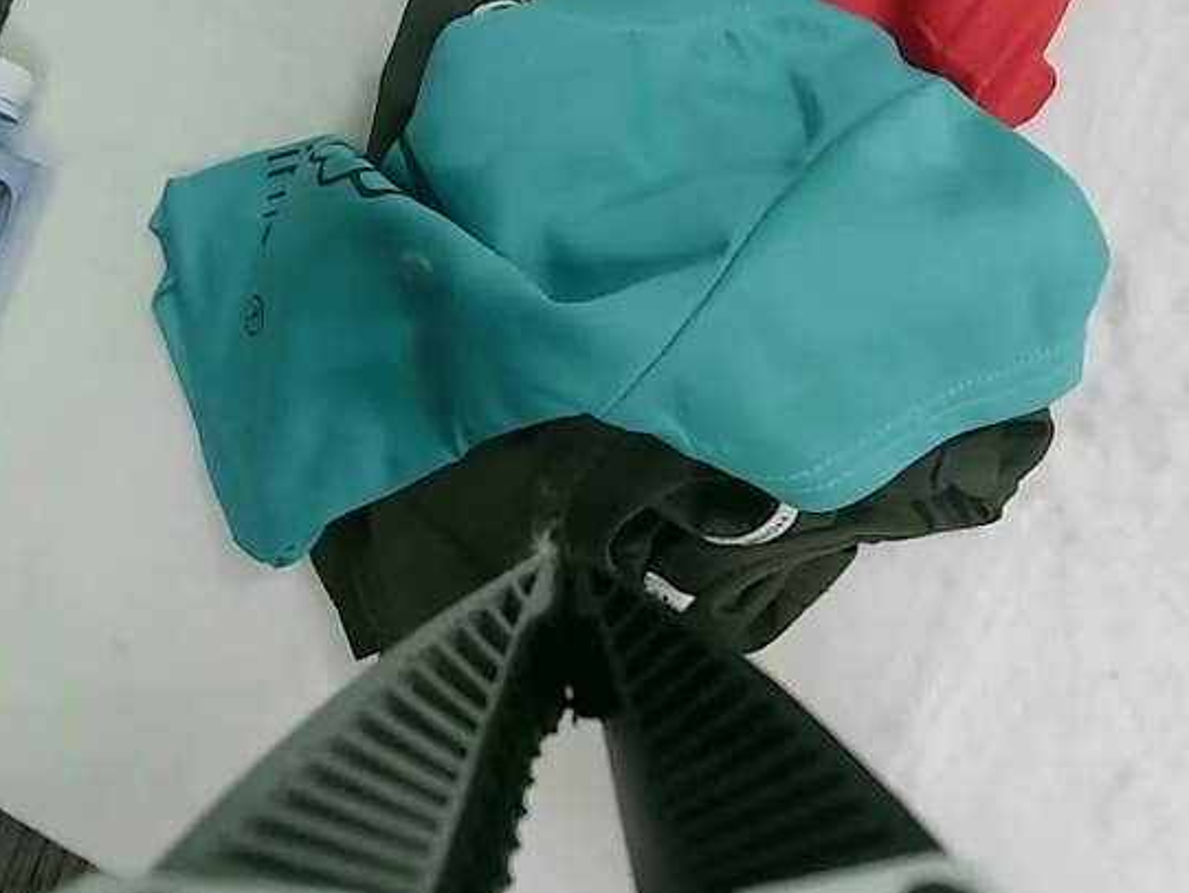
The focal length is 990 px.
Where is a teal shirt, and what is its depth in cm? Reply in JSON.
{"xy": [721, 232], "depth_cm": 22.2}
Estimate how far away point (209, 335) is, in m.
0.326
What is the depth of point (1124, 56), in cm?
27.7
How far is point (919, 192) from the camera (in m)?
0.231
